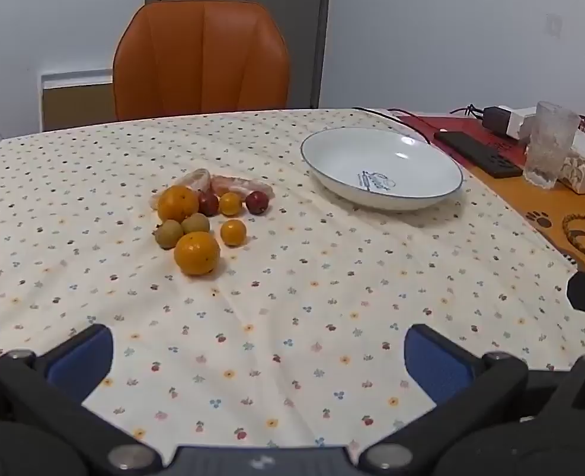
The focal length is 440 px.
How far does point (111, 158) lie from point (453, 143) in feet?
1.80

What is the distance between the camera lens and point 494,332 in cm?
35.7

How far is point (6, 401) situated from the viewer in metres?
0.07

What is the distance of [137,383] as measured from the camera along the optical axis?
0.28 m

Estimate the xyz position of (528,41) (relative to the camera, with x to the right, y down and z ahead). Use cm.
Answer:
(64.4, -51.6, 97.4)

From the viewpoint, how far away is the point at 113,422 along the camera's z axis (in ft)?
0.83

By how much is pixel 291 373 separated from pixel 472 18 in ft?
4.15

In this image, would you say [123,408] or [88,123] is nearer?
[123,408]

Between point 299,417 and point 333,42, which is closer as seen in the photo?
point 299,417

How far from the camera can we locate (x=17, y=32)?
5.073 feet

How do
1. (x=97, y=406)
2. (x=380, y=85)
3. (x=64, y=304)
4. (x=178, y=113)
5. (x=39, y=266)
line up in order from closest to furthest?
1. (x=97, y=406)
2. (x=64, y=304)
3. (x=39, y=266)
4. (x=178, y=113)
5. (x=380, y=85)

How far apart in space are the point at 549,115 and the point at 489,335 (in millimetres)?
410

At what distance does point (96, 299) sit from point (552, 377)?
335 mm

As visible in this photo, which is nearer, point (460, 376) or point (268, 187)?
point (460, 376)

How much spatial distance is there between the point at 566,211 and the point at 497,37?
2.463ft

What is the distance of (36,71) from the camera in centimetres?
168.1

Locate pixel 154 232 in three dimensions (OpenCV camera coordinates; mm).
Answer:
(-132, -4, 408)

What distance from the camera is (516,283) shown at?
409 millimetres

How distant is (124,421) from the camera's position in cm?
25.4

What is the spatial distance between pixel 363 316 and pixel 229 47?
996 mm

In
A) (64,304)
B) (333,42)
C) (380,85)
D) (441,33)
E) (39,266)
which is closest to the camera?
(64,304)

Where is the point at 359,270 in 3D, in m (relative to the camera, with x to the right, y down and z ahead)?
(0.063, 0.031, 0.409)

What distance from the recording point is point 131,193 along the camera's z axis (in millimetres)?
492
